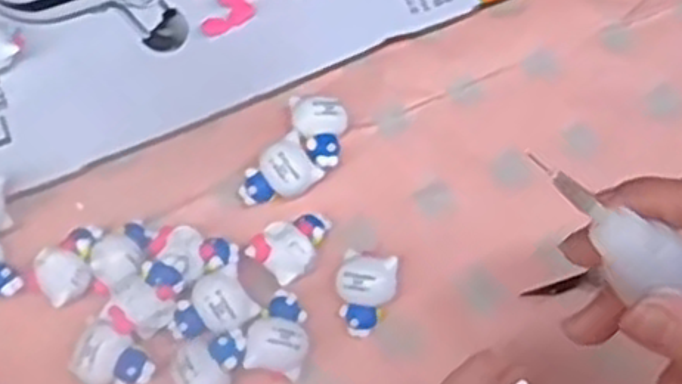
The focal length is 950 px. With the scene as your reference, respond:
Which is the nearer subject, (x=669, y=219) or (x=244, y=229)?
(x=669, y=219)

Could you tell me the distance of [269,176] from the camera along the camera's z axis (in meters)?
0.414

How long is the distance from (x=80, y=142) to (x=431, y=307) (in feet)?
0.557

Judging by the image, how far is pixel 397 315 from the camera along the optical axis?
405 mm

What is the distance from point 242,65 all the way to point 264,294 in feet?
0.345

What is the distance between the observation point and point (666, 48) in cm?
44.2

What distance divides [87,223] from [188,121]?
2.43 inches

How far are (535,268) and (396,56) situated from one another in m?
0.125

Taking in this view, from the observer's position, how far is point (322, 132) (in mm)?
423

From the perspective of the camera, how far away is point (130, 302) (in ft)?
1.260

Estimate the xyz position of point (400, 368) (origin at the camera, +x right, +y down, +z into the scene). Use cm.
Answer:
(2.5, 7.4, 39.8)

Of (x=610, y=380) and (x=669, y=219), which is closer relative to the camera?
(x=669, y=219)

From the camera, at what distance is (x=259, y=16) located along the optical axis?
444 millimetres

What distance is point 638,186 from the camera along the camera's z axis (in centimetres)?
29.3

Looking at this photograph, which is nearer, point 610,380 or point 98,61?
point 610,380

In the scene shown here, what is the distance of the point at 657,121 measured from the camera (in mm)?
424

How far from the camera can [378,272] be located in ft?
1.283

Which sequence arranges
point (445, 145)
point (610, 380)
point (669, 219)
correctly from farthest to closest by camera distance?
point (445, 145) → point (610, 380) → point (669, 219)

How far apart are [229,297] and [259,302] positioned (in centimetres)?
1.9

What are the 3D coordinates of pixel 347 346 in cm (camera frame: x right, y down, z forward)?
(0.3, 6.4, 40.0)

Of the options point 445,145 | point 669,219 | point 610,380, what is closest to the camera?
point 669,219

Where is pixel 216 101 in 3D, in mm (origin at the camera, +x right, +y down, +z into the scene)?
(-55, -41, 431)

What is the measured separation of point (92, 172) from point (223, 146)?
0.058m
